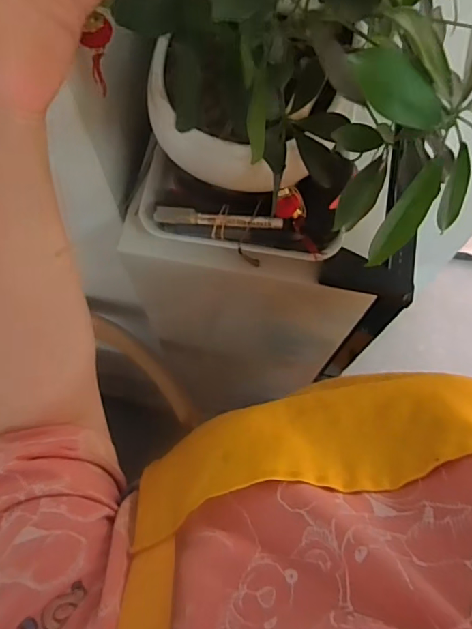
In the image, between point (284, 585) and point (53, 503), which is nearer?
point (284, 585)

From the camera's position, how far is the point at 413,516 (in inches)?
9.50

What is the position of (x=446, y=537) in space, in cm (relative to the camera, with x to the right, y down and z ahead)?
(9.8, 10.4, 22.6)

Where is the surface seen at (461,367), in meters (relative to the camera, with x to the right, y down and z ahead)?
(0.718, 0.168, 1.540)

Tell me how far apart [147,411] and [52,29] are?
0.745m

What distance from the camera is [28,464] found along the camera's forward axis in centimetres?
28.7

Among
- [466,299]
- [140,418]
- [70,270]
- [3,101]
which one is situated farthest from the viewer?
[466,299]

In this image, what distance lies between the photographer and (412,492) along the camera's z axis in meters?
0.254

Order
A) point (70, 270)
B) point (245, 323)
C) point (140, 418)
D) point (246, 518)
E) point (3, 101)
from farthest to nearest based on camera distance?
point (245, 323) → point (140, 418) → point (70, 270) → point (246, 518) → point (3, 101)

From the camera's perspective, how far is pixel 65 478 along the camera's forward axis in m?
0.286

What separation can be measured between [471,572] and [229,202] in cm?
38.6

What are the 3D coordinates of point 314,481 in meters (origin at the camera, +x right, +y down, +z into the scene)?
(0.043, 0.092, 0.265)

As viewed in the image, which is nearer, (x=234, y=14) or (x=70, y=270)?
(x=234, y=14)

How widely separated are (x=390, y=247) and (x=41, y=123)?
0.185 m

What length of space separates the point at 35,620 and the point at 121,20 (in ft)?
0.973

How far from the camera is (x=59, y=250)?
0.279 meters

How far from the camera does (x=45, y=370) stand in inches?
11.60

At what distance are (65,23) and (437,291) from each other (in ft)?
5.190

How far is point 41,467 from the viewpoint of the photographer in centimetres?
28.9

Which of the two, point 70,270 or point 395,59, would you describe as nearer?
point 395,59

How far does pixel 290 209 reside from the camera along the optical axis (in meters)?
0.480

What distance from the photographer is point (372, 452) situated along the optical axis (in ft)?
0.923
